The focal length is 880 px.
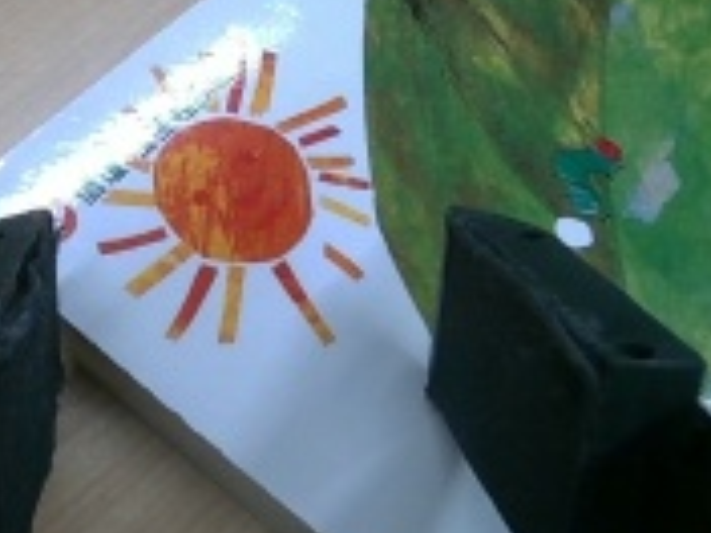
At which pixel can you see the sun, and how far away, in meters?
(232,183), 0.110 meters

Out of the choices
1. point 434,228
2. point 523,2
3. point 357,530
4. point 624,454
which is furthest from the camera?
point 523,2

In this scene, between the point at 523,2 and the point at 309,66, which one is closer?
the point at 309,66

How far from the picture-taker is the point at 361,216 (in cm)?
11.2

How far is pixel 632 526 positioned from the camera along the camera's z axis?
3.01 inches

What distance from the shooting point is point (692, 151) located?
138 millimetres

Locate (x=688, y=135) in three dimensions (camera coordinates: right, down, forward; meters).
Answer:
(0.047, -0.019, 0.140)

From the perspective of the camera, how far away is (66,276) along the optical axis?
96 millimetres

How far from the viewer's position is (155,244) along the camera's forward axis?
0.102 meters

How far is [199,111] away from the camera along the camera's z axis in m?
0.117

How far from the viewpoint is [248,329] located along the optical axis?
10.0 cm

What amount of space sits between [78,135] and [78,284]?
2.3cm

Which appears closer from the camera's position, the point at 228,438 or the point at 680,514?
the point at 680,514

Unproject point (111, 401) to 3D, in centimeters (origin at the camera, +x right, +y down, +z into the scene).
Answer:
(-2.8, 1.6, 9.8)

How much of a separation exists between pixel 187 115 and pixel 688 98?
0.255ft

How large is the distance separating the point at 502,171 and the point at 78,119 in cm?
5.8

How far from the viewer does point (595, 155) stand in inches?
5.23

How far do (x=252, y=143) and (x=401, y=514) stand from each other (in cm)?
5.0
